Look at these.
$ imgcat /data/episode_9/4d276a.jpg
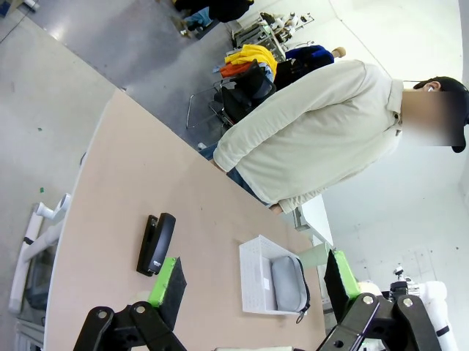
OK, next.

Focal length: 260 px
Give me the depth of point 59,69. The depth is 128.3 cm.
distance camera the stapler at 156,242 Roughly 44.8 cm.
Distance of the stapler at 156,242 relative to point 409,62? Roughly 366.8 cm in a straight line.
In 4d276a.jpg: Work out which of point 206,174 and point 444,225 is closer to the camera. It's point 206,174.
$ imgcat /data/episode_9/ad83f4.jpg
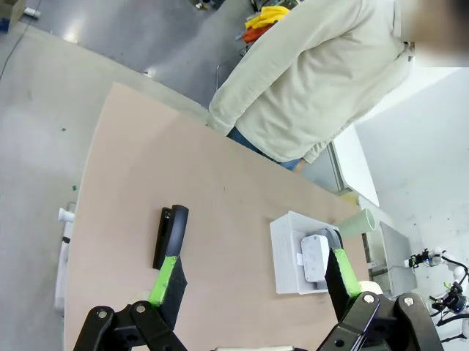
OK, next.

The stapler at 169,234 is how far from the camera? That's 43.9 cm.
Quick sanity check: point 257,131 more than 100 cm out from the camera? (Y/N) N
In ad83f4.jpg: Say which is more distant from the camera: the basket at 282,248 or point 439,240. My answer is point 439,240.
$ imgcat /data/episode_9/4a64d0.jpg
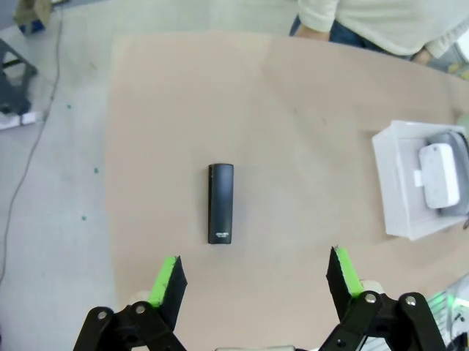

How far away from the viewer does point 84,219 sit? Maybe 109.5 cm.
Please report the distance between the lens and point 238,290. It's 38.8 cm away.
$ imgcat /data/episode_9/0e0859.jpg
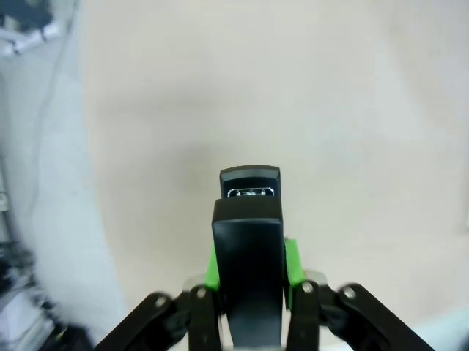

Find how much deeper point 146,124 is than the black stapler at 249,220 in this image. 12.7 cm more distance.
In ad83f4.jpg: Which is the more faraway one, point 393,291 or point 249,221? Probably point 393,291.
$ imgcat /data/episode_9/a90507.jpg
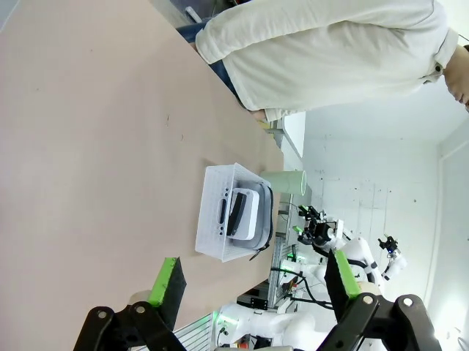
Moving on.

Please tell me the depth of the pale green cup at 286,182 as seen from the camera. Depth: 89.2 cm.
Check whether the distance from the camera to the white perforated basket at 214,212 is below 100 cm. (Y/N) Y
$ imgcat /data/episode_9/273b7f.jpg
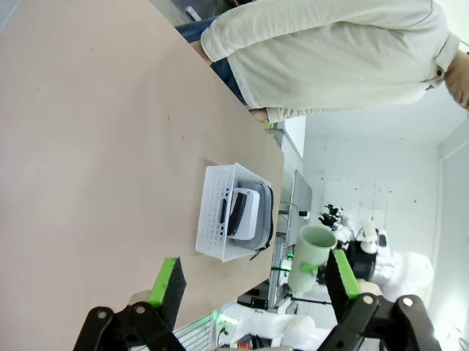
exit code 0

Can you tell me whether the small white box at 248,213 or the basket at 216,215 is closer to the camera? The basket, by the look of it.
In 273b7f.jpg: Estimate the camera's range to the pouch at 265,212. Estimated at 72.8 cm.
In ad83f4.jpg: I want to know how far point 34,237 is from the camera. Around 91.7 cm.
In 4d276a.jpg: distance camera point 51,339 Roughly 25.5 cm.
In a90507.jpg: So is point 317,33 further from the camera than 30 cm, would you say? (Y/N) Y
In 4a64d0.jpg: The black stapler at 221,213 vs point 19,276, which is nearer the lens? The black stapler at 221,213 is in front.
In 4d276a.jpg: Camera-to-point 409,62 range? I'd estimate 266.7 cm.
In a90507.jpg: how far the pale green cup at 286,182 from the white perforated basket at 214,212 ~39.3 cm
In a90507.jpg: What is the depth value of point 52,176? It's 25.8 cm away.
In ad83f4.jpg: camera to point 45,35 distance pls I'd say 122.3 cm.
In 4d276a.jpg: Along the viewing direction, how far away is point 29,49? Somewhere near 109.1 cm.
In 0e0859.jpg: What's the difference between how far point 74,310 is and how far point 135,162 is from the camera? The gap is 94.7 cm.
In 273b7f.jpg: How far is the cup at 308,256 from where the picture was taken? The camera is 52.1 cm from the cup at 308,256.
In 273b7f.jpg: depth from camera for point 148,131 Maybe 40.8 cm.
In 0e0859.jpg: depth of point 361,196 The depth is 26.3 cm.
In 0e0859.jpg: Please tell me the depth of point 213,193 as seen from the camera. The depth is 25.7 cm.
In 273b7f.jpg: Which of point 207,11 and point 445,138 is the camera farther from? Probably point 445,138.
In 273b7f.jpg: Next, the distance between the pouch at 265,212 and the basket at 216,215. Straight line: 20.1 cm.
